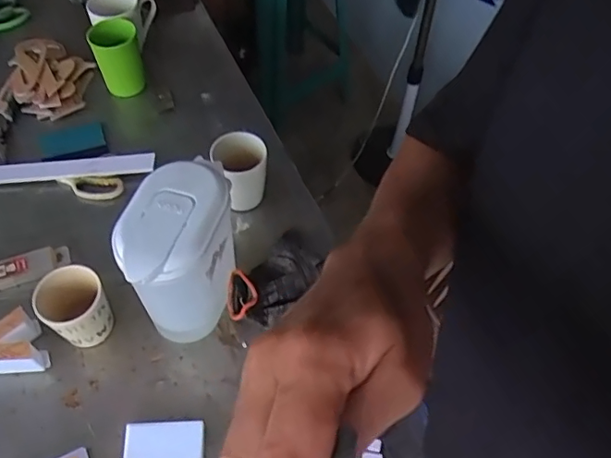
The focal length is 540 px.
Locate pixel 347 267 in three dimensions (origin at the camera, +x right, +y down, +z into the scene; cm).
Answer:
(2.0, 1.9, 26.4)

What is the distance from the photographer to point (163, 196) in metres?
0.54

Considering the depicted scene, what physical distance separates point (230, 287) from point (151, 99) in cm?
42.7

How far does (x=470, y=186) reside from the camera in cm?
33.1

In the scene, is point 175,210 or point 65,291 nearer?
point 175,210

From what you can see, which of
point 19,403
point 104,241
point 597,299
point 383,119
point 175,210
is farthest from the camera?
point 383,119

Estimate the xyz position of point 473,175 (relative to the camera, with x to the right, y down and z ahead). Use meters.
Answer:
(0.100, -0.032, 0.328)

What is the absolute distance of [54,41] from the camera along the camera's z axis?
41.75 inches

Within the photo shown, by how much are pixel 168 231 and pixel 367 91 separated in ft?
4.79

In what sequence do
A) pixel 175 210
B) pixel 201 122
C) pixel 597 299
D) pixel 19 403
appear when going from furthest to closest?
pixel 201 122 > pixel 19 403 > pixel 175 210 > pixel 597 299

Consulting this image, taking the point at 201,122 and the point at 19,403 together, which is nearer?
the point at 19,403

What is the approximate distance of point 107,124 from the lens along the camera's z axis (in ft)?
2.87

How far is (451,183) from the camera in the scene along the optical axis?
33.0 cm

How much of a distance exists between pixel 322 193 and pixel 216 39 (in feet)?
2.45

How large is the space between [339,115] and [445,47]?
42.4 centimetres

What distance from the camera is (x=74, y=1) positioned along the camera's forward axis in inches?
41.77

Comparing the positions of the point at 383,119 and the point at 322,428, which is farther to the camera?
the point at 383,119

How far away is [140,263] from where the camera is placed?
48.9 cm

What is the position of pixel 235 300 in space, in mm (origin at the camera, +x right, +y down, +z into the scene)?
(-87, 88, 662)

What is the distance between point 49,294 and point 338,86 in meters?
1.35

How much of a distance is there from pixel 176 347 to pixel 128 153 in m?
0.33

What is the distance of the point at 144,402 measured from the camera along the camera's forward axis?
0.61 m

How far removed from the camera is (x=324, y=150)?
176.3 centimetres
